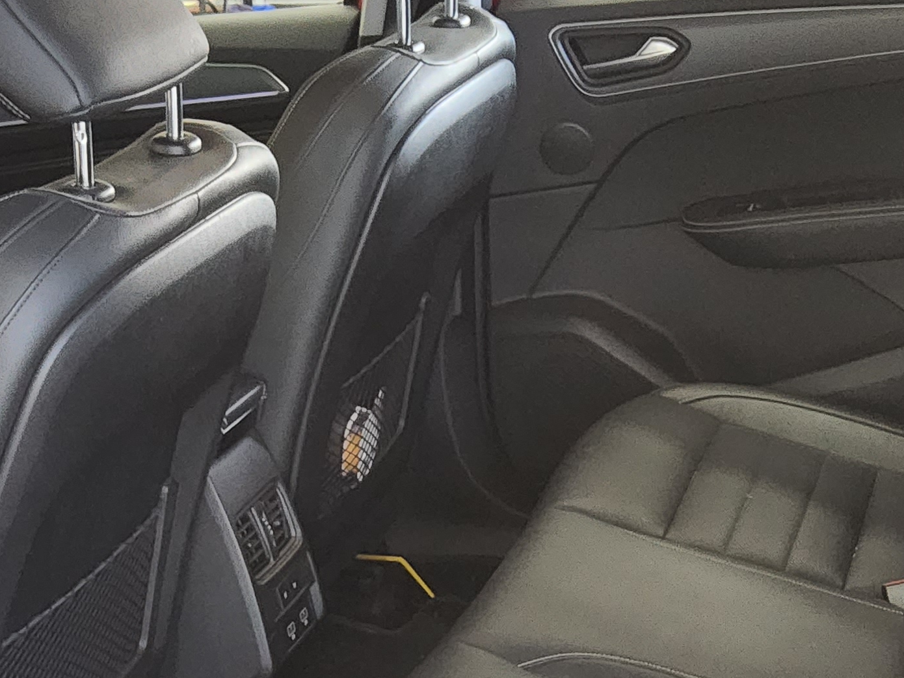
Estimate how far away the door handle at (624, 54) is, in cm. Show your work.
Opposite edges: (568, 54), (685, 50)
True size ~ 13.9 cm
Size in pixels = sqrt((685 - 568)**2 + (54 - 50)**2) = 117 px
Focal length ~ 1940 px
Depth = focal length * true size / size in pixels = 1940 * 13.9 / 117 = 230.5 cm
